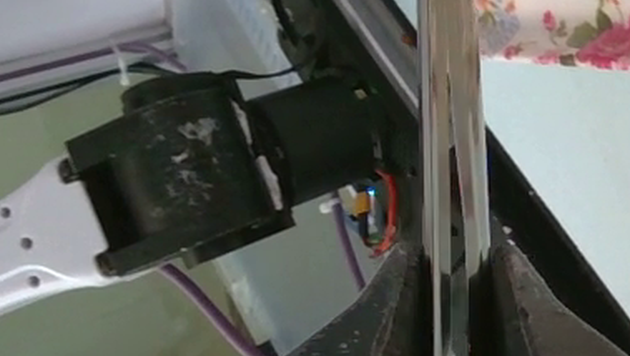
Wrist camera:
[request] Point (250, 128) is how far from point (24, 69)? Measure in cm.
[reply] approximately 41.5cm
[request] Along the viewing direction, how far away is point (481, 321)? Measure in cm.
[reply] approximately 11.5cm
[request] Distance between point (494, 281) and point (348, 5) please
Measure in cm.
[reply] approximately 30.3cm
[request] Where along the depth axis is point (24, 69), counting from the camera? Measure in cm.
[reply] approximately 70.5cm
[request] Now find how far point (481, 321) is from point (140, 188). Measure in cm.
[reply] approximately 25.1cm
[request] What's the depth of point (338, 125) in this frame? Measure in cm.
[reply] approximately 38.1cm
